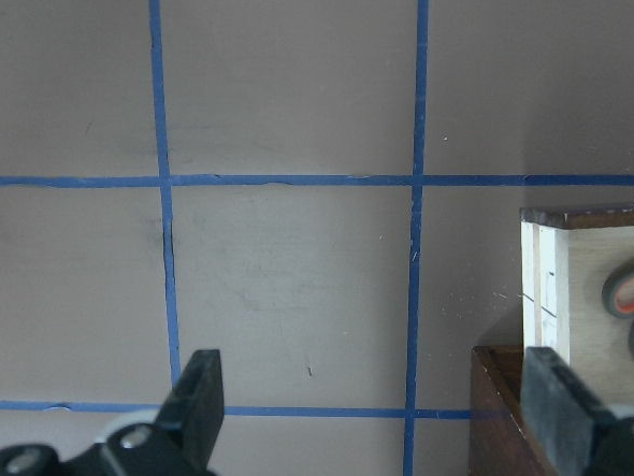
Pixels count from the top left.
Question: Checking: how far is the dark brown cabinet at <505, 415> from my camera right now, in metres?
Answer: 0.39

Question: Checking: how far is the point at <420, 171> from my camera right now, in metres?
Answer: 0.46

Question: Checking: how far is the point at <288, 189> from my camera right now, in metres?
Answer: 0.47

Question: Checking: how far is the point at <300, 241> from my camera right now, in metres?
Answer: 0.48

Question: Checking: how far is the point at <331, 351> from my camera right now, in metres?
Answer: 0.50

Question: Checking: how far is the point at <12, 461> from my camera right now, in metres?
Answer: 0.09

